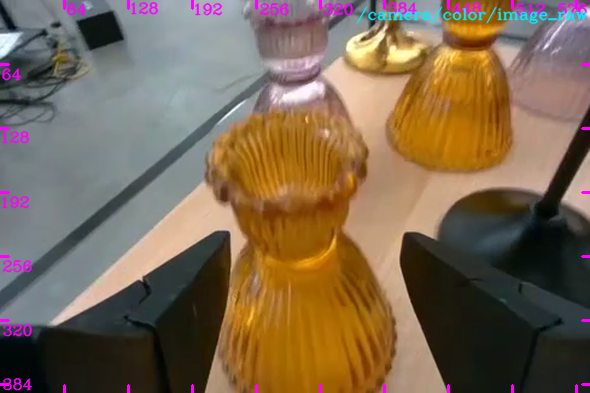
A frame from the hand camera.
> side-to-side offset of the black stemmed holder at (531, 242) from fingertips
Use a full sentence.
For the fingers to line up with the black stemmed holder at (531, 242), the hand should shift 8.7 cm right.
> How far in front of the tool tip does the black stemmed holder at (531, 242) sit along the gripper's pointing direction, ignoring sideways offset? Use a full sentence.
The along-axis distance from the fingertips to the black stemmed holder at (531, 242) works out to 3.7 cm.
